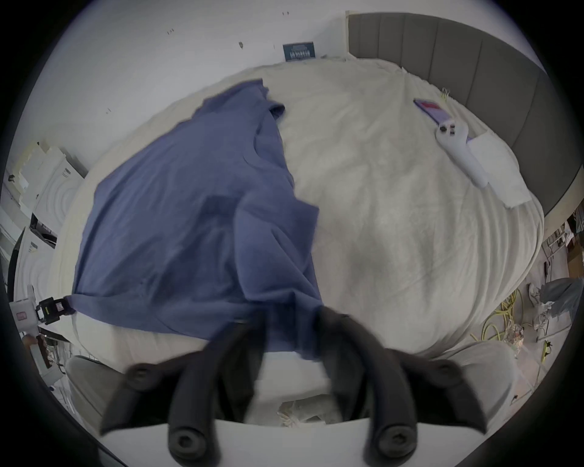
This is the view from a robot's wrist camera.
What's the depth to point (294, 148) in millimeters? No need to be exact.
239 millimetres
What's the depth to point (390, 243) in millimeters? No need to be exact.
165 millimetres
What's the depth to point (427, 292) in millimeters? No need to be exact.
140 millimetres
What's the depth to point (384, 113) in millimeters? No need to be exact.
252 millimetres
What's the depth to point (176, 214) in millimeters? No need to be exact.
205 millimetres
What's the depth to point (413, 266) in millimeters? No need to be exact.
152 millimetres
